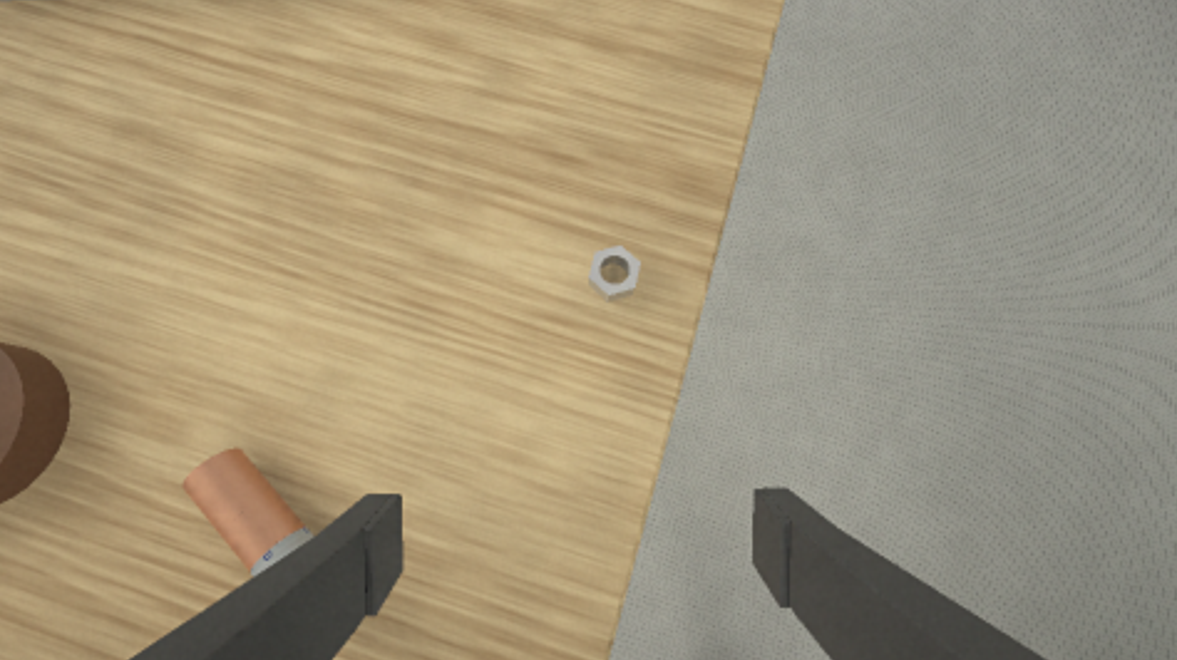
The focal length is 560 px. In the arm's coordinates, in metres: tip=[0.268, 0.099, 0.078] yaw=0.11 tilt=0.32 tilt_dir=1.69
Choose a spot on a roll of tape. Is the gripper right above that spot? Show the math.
Roll of tape: at (6, 420)
Going straight down, the gripper lands at: (578, 507)
Gap right in the image ≈ -0.203 m
Gap up in the image ≈ 0.032 m
Image right, in the arm's axes = (cos(yaw), sin(yaw)) = (cos(0.11), sin(0.11)) = (0.994, 0.110)
Image up, in the arm's axes = (-sin(yaw), cos(yaw)) = (-0.110, 0.994)
Move = gap right * image right + gap up * image up = -0.203 * (0.994, 0.110) + 0.032 * (-0.110, 0.994) = (-0.205, 0.009) m
New position = tip + move = (0.268, 0.099) + (-0.205, 0.009) = (0.063, 0.108) m
Distance to move = sqrt((-0.205)^2 + 0.009^2) = 0.205 m
Lined up (within 0.02 m)? 0.205 >= 0.02, so no
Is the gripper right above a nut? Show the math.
Nut: at (624, 264)
Going straight down, the gripper lands at: (578, 507)
Gap right in the image ≈ 0.020 m
Gap up in the image ≈ 0.096 m
Image right, in the arm's axes = (cos(yaw), sin(yaw)) = (cos(0.11), sin(0.11)) = (0.994, 0.110)
Image up, in the arm's axes = (-sin(yaw), cos(yaw)) = (-0.110, 0.994)
Move = gap right * image right + gap up * image up = 0.020 * (0.994, 0.110) + 0.096 * (-0.110, 0.994) = (0.009, 0.098) m
New position = tip + move = (0.268, 0.099) + (0.009, 0.098) = (0.277, 0.197) m
Distance to move = sqrt(0.009^2 + 0.098^2) = 0.098 m
Lined up (within 0.02 m)? 0.098 >= 0.02, so no
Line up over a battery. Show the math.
Battery: at (247, 509)
Going straight down, the gripper lands at: (578, 507)
Gap right in the image ≈ -0.114 m
Gap up in the image ≈ 0.001 m
Image right, in the arm's axes = (cos(yaw), sin(yaw)) = (cos(0.11), sin(0.11)) = (0.994, 0.110)
Image up, in the arm's axes = (-sin(yaw), cos(yaw)) = (-0.110, 0.994)
Move = gap right * image right + gap up * image up = -0.114 * (0.994, 0.110) + 0.001 * (-0.110, 0.994) = (-0.113, -0.012) m
New position = tip + move = (0.268, 0.099) + (-0.113, -0.012) = (0.155, 0.087) m
Distance to move = sqrt((-0.113)^2 + (-0.012)^2) = 0.114 m
Lined up to begin with (within 0.02 m)? 0.114 >= 0.02, so no
